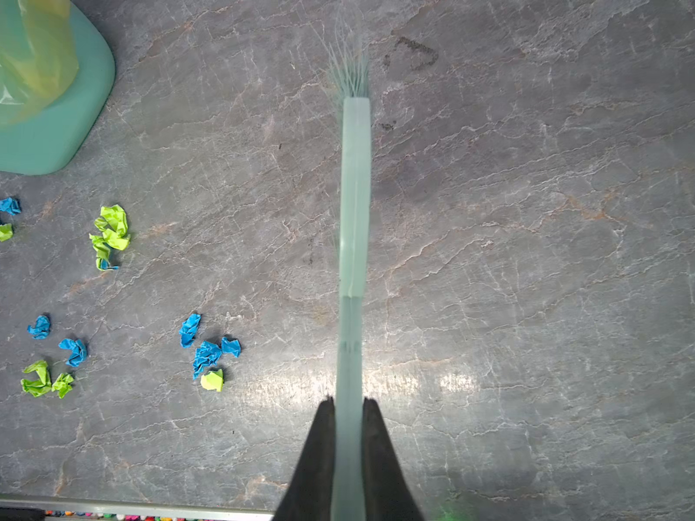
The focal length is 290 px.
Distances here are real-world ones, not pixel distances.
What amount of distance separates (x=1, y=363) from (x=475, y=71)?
0.652 metres

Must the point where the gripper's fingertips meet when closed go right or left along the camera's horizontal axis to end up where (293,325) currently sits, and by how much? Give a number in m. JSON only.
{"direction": "left", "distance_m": 0.053}

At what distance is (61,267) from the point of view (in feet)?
1.179

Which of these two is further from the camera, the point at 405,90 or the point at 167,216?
the point at 167,216

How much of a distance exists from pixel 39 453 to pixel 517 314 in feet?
1.934

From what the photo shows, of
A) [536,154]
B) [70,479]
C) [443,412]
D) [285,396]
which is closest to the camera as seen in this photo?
[536,154]

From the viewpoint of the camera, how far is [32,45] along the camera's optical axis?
239 mm

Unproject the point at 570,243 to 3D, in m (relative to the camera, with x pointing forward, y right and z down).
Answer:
(0.251, 0.190, -0.014)

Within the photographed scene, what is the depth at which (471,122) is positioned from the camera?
26.1cm

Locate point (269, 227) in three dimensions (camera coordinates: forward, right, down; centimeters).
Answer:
(30.2, -8.1, -3.2)

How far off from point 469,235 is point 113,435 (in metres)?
0.458

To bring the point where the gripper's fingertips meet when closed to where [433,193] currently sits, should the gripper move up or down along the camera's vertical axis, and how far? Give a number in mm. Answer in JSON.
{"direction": "up", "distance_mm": 106}

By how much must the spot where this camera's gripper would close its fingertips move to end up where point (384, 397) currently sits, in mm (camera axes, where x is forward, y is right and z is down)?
(192, 37, 76)

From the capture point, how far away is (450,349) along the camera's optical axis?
0.898 feet

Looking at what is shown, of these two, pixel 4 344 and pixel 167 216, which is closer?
pixel 167 216

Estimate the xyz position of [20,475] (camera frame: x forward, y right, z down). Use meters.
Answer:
(0.388, -0.429, 0.263)

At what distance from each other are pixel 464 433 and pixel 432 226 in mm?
182

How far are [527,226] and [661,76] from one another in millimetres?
148

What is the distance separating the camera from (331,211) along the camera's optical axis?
28.9 centimetres

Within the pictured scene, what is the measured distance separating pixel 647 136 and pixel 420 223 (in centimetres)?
19.0

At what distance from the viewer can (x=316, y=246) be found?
11.56 inches

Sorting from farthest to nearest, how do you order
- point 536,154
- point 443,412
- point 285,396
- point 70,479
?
point 70,479 → point 285,396 → point 443,412 → point 536,154

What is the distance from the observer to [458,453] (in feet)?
0.908

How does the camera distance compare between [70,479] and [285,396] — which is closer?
[285,396]

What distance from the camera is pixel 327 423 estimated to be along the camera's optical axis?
0.268 feet

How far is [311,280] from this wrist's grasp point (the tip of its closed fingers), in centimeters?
20.5

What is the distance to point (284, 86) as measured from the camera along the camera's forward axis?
0.959 ft
